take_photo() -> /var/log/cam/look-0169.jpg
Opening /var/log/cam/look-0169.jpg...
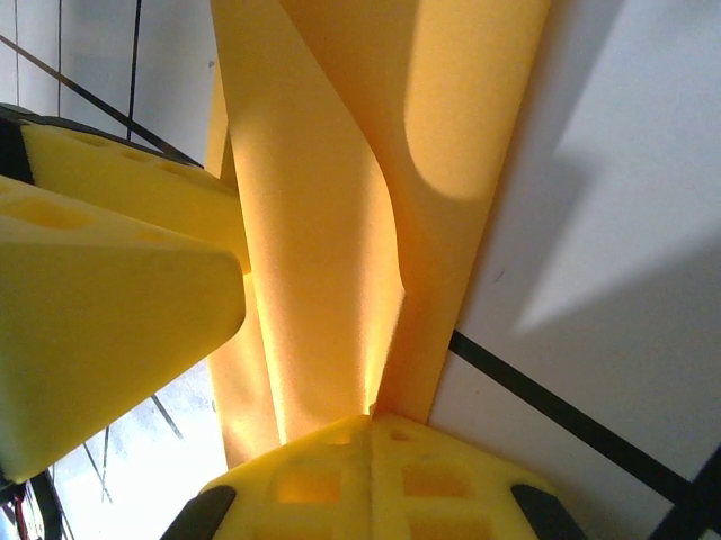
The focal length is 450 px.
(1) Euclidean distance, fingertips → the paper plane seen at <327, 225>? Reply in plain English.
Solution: My estimate: 0.045 m.
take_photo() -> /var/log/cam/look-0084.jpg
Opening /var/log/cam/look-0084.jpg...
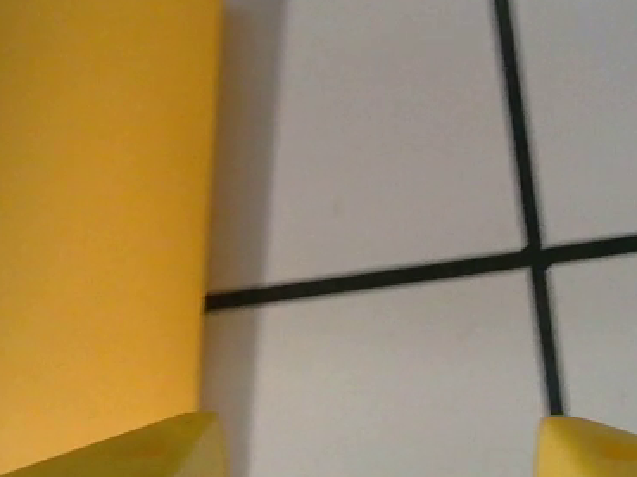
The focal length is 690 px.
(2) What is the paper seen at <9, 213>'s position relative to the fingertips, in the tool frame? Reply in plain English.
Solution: It needs 0.074 m left, 0.009 m up and 0.053 m forward.
